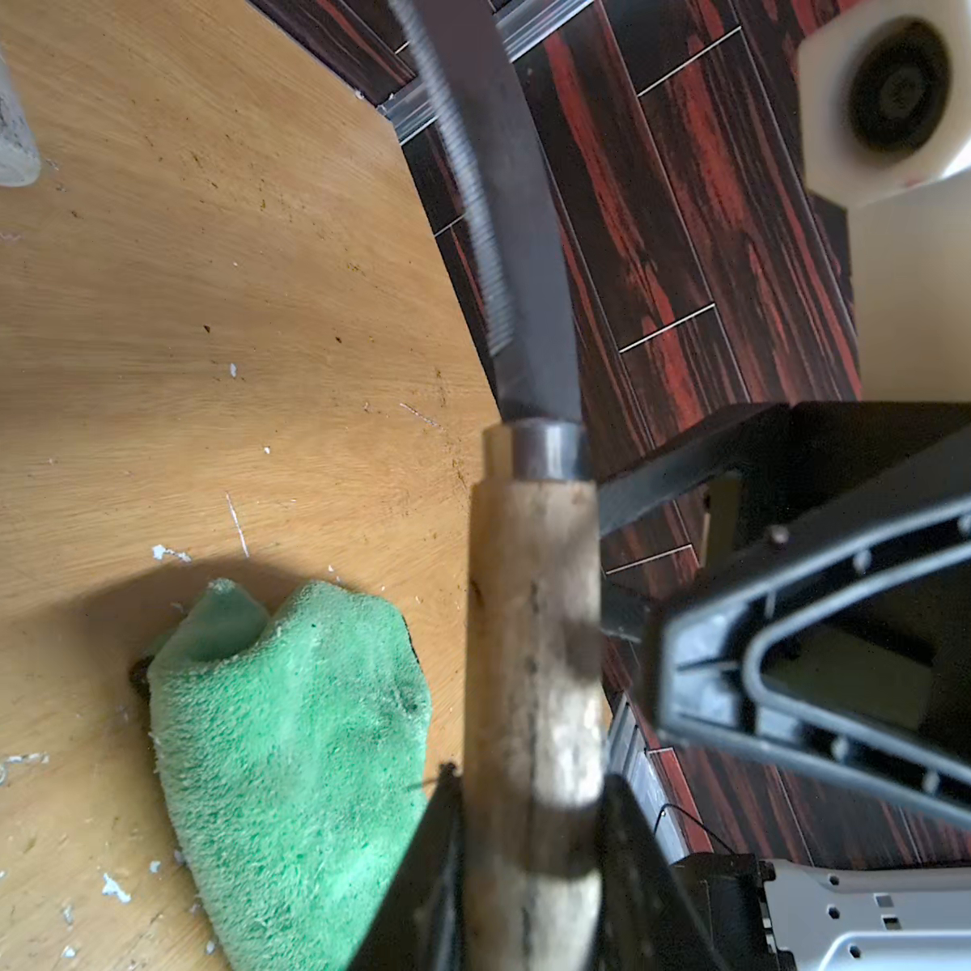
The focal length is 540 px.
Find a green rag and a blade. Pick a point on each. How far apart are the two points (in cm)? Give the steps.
Green rag: pixel (290, 702), depth ≈ 20.9 cm
Blade: pixel (527, 301), depth ≈ 7.3 cm
Offset across the image ≈ 13.4 cm
Depth offset = 20.9 - 7.3 = 13.6 cm
Straight-line distance = √(offset across the image² + depth offset²) = √(13.4² + 13.6²) = 19.1 cm
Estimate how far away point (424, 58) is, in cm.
6.8
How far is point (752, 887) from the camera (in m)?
0.336
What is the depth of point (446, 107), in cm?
7.0
